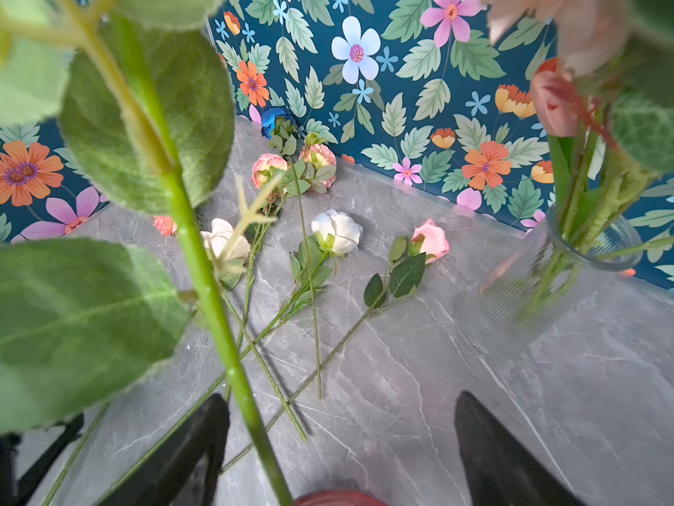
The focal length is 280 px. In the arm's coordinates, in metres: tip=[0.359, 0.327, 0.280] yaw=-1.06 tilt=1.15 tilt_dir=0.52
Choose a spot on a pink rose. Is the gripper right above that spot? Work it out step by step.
Pink rose: at (427, 232)
Going straight down, the gripper lands at: (334, 467)
Error right in the picture ≈ 0.135 m
Error up in the picture ≈ 0.259 m
Picture right, in the arm's axes = (cos(yaw), sin(yaw)) = (cos(-1.06), sin(-1.06)) = (0.489, -0.872)
Picture up, in the arm's axes = (-sin(yaw), cos(yaw)) = (0.872, 0.489)
Move = error right * picture right + error up * picture up = 0.135 * (0.489, -0.872) + 0.259 * (0.872, 0.489) = (0.292, 0.009) m
New position = tip + move = (0.359, 0.327) + (0.292, 0.009) = (0.651, 0.336) m
Distance to move = sqrt(0.292^2 + 0.009^2) = 0.292 m
Lined up (within 0.02 m)? 0.292 >= 0.02, so no
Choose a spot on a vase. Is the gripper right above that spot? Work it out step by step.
Vase: at (537, 285)
Going straight down, the gripper lands at: (334, 467)
Error right in the picture ≈ 0.184 m
Error up in the picture ≈ 0.119 m
Picture right, in the arm's axes = (cos(yaw), sin(yaw)) = (cos(-1.06), sin(-1.06)) = (0.489, -0.872)
Picture up, in the arm's axes = (-sin(yaw), cos(yaw)) = (0.872, 0.489)
Move = error right * picture right + error up * picture up = 0.184 * (0.489, -0.872) + 0.119 * (0.872, 0.489) = (0.194, -0.102) m
New position = tip + move = (0.359, 0.327) + (0.194, -0.102) = (0.553, 0.225) m
Distance to move = sqrt(0.194^2 + (-0.102)^2) = 0.219 m
Lined up (within 0.02 m)? 0.219 >= 0.02, so no
